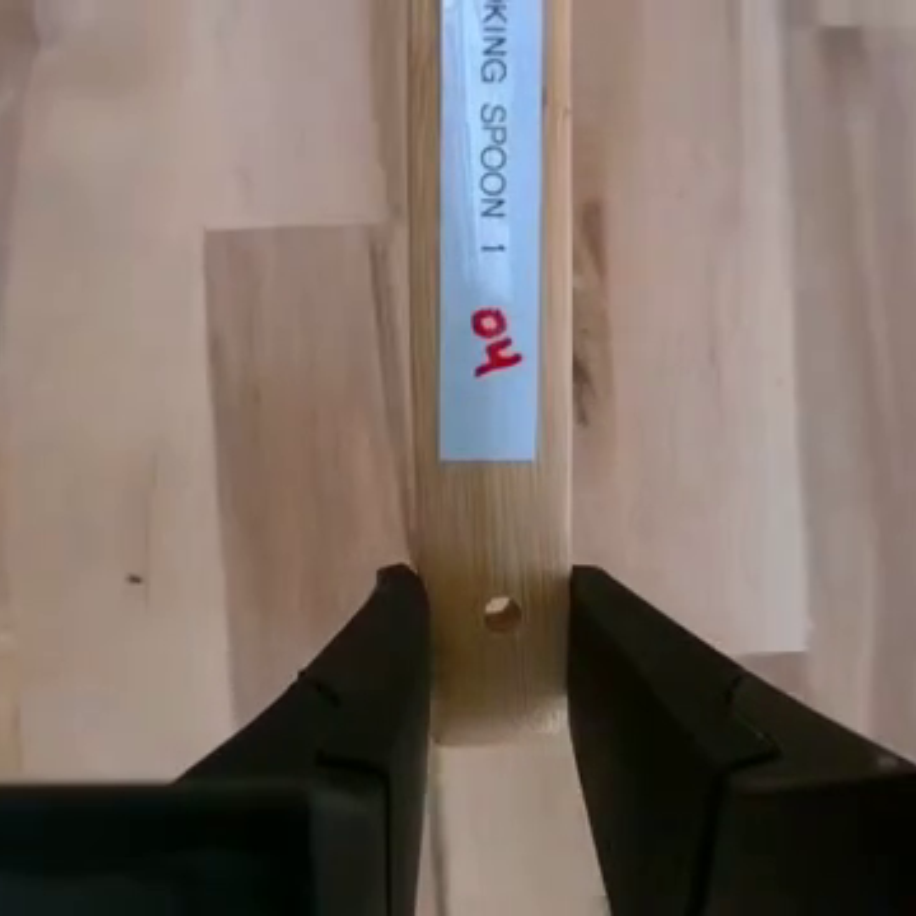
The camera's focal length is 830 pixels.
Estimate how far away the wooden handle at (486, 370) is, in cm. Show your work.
Actual span ≈ 1.9 cm
Edges: (413, 371), (571, 369)
Span in the image = √((571 − 413)² + (371 − 369)²) = 158 px
Depth = focal length × actual span / span in the image = 830 × 1.9 / 158 = 10.0 cm
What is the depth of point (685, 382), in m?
0.187
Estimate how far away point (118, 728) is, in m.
0.175
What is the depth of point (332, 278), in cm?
17.8
